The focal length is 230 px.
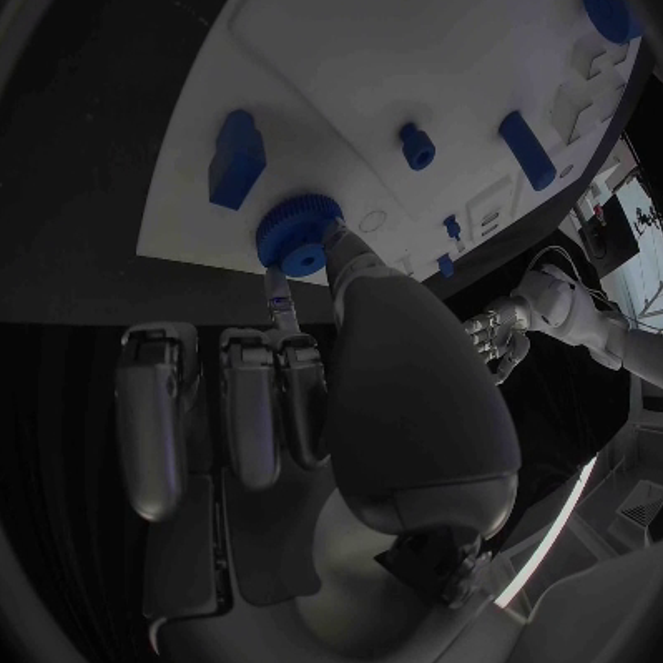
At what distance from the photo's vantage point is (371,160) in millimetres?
91

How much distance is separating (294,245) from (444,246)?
226 mm

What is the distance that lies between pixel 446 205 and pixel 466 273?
0.374 metres

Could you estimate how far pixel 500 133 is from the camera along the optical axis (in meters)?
0.085

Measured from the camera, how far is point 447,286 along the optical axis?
522mm

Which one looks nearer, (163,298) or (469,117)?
(469,117)

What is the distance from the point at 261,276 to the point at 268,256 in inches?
2.20

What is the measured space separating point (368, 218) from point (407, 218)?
4.3 cm

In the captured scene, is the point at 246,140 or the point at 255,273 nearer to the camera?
the point at 246,140

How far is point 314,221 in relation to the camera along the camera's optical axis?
0.396 ft

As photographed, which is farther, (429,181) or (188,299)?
(188,299)

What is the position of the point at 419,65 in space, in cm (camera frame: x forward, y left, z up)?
(5.4, -3.2, 7.7)

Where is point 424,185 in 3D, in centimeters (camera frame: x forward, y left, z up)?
(12.1, -5.9, 7.3)

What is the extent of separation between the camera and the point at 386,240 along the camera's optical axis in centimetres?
19.8

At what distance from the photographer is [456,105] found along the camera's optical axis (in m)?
0.071

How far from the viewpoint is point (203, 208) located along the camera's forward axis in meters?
0.099

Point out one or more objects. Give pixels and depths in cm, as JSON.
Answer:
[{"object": "wheel", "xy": [293, 230], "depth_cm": 12.0}, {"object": "board", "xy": [374, 58], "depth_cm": 5.0}, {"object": "blue block", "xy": [235, 158], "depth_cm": 5.7}]

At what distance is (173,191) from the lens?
0.082 m
